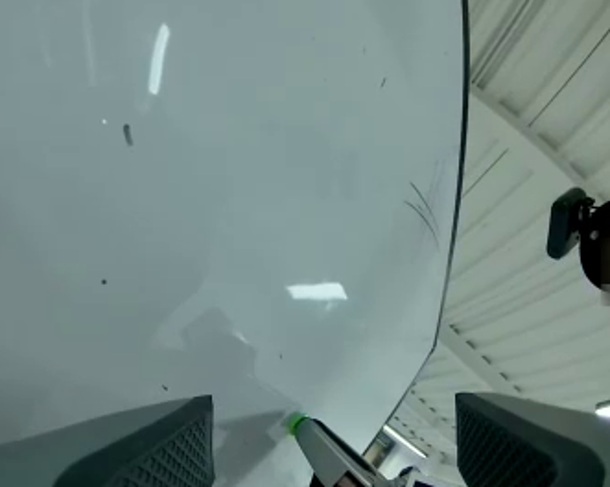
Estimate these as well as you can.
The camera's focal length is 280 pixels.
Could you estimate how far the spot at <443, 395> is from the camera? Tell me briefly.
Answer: Somewhere near 303.5 cm.
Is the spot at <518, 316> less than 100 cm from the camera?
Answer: no
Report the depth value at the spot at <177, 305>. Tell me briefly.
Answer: Depth: 15.3 cm.
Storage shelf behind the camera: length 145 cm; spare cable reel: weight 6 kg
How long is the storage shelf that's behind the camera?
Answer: The storage shelf is 145 cm long.
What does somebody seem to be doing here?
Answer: A green-tipped tool seems to be held up to a shiny marked panel, perhaps to mark or inspect it, though the exact task isn't clear.
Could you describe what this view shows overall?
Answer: A large, glossy pale panel with a dark edge fills most of the view, marked with a few dark specks and thin curved lines and reflecting bright lights. Two dark, textured gripper fingers reach in from the bottom, with a green-tipped device between them. A white ribbed ceiling shows on the right.
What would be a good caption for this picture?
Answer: A green-tipped tool meets a glossy, marked panel beneath a white ribbed ceiling.
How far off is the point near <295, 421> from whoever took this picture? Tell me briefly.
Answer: It's 28.8 cm away.
